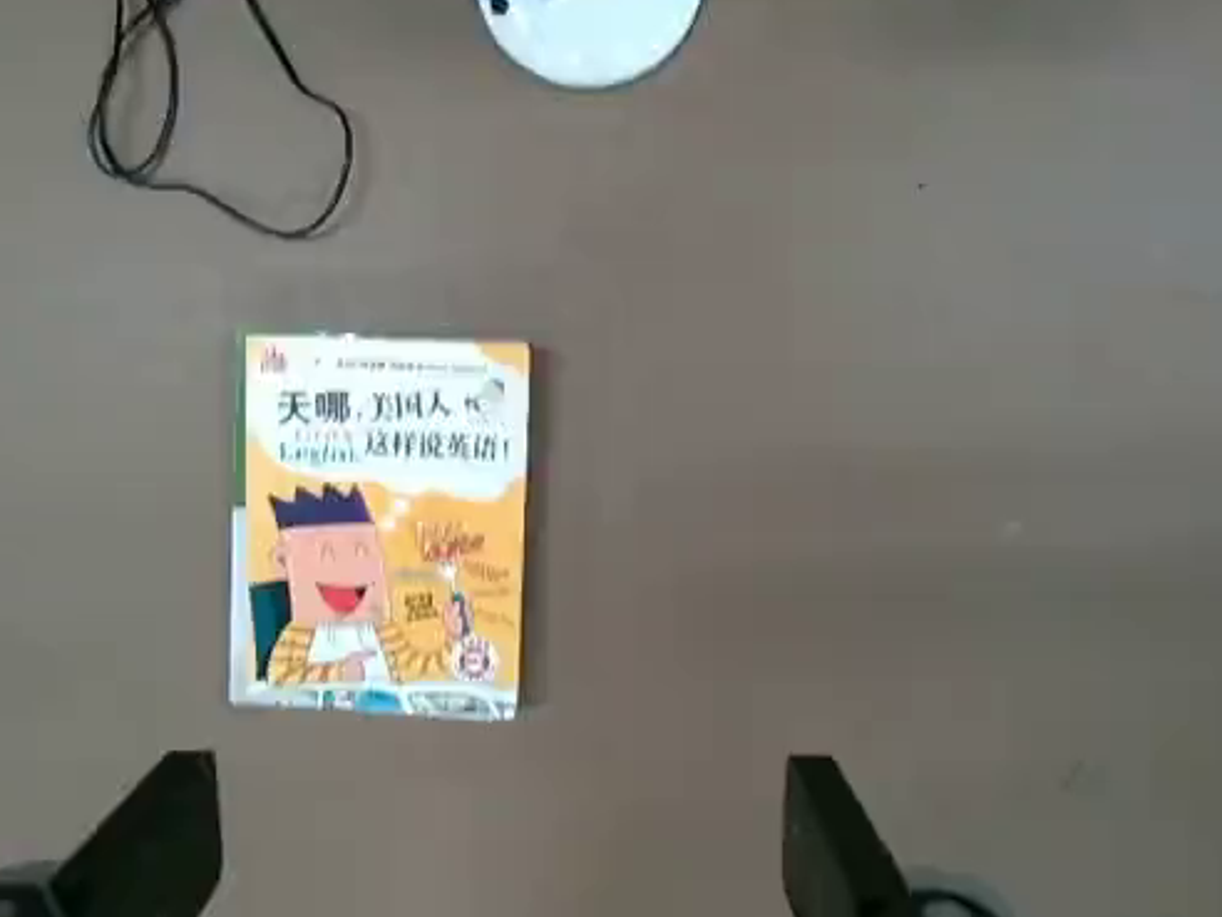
From the image, the width of the orange-yellow book is estimated at one hundred eighty-six millimetres.
The picture puts the orange-yellow book at a depth of six hundred three millimetres.
